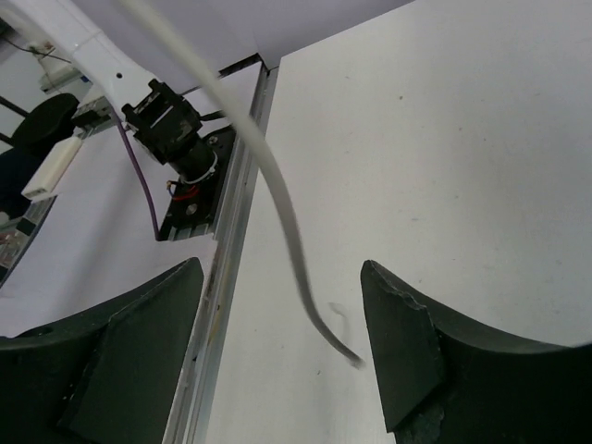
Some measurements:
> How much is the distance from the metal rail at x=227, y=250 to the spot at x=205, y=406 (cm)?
The spot at x=205, y=406 lies at a distance from the metal rail at x=227, y=250 of about 18.4cm.
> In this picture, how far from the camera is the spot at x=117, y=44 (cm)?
The camera sees the spot at x=117, y=44 at a depth of 73.3cm.
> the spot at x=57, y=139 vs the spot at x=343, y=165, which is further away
Out of the spot at x=57, y=139 and the spot at x=343, y=165, the one further from the camera is the spot at x=57, y=139.
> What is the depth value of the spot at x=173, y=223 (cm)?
The distance from the camera to the spot at x=173, y=223 comes out to 53.7cm.
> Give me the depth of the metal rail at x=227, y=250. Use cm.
The distance from the camera to the metal rail at x=227, y=250 comes out to 45.9cm.
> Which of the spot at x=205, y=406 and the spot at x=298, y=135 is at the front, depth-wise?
Looking at the spot at x=205, y=406 and the spot at x=298, y=135, what sits nearer the lens is the spot at x=205, y=406.
